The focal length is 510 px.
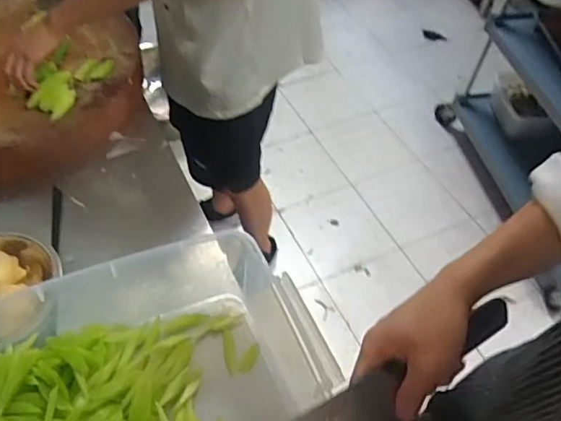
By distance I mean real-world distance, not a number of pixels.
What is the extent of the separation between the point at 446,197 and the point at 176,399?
5.005ft

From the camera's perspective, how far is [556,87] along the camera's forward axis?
1.783 m

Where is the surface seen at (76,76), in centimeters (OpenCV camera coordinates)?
(-36.8, -24.2, 87.6)

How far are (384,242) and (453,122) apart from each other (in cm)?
65.9

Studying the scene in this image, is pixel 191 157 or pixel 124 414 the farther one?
pixel 191 157

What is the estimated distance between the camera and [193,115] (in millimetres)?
1069

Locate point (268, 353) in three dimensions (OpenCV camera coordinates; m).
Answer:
(-0.017, 0.182, 0.665)

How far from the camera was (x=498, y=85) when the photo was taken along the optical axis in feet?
6.408

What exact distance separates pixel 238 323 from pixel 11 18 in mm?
779

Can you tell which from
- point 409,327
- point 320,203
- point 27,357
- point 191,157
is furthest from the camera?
point 320,203

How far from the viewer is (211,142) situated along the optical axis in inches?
43.04

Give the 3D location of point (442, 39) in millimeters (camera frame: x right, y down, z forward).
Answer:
(819, -875, 2629)

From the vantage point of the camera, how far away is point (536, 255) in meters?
0.443

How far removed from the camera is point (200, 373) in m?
0.651

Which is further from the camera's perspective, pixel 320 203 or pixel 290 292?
pixel 320 203

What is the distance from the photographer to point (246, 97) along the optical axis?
1013 mm

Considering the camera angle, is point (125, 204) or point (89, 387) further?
point (125, 204)

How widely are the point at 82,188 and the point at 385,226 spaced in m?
1.183

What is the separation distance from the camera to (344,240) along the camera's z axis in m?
1.739

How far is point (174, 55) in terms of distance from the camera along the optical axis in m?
1.002

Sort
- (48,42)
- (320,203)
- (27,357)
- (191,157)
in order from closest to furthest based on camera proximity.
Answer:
1. (27,357)
2. (48,42)
3. (191,157)
4. (320,203)

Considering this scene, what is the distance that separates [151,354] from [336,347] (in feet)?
3.056

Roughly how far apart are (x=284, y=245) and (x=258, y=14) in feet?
3.037
